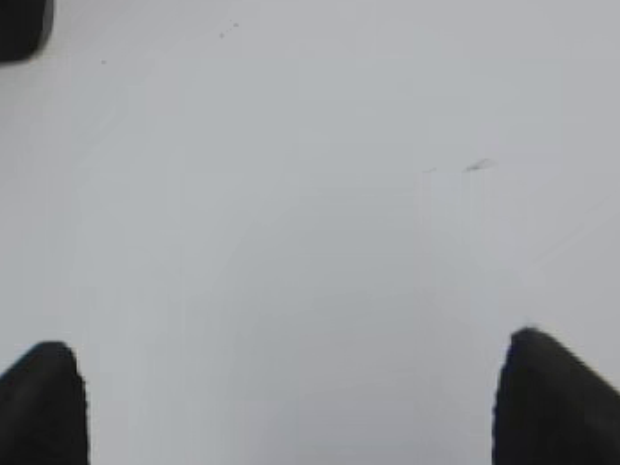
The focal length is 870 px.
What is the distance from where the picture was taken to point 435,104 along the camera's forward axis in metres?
0.419

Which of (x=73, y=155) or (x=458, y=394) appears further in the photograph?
(x=73, y=155)

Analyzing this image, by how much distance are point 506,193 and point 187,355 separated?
0.519 ft

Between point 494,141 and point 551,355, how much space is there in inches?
12.07

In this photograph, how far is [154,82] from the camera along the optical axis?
1.402 ft

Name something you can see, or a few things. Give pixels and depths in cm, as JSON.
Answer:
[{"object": "small dark scuff", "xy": [478, 164], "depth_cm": 40.1}]

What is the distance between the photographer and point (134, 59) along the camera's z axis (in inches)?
17.12

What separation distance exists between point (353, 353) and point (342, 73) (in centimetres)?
14.7

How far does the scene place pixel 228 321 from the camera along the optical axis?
364 mm

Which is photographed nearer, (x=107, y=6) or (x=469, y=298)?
(x=469, y=298)

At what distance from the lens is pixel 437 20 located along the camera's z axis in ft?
1.459

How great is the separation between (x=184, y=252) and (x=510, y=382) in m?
0.278

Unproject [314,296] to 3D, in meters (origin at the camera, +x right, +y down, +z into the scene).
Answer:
(0.002, 0.027, 0.369)

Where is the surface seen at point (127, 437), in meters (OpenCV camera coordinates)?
(-0.071, 0.079, 0.340)

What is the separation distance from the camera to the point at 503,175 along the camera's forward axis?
1.305 ft

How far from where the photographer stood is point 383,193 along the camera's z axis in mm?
394

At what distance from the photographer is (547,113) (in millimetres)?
414

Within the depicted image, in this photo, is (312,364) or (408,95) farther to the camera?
(408,95)
